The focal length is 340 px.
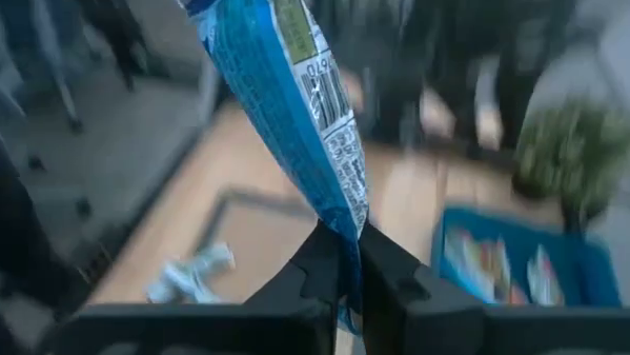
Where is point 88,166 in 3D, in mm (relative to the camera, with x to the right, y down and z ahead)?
(-430, -20, 638)

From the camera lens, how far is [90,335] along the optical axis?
1.35 inches

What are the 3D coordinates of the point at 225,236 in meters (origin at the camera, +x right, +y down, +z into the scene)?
(-0.148, 0.097, 0.559)

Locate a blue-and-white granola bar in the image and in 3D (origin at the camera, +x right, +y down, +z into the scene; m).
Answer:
(295,87), at (-0.004, -0.020, 0.075)

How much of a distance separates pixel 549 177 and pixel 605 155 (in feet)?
0.24

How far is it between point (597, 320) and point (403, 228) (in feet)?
1.90

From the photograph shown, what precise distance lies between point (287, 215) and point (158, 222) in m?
0.22

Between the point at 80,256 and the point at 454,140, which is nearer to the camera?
the point at 80,256

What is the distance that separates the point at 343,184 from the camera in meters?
0.09

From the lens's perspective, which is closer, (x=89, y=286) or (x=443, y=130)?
(x=89, y=286)

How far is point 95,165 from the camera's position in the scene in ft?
2.10

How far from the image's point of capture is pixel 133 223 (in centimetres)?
55.9

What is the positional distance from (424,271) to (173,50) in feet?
3.06

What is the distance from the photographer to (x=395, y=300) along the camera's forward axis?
0.06 m

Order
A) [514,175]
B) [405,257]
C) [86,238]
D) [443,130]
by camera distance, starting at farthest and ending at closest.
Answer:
[443,130]
[514,175]
[86,238]
[405,257]

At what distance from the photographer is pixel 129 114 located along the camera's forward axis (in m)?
0.73

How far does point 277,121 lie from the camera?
80 mm

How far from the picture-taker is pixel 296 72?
2.92 inches
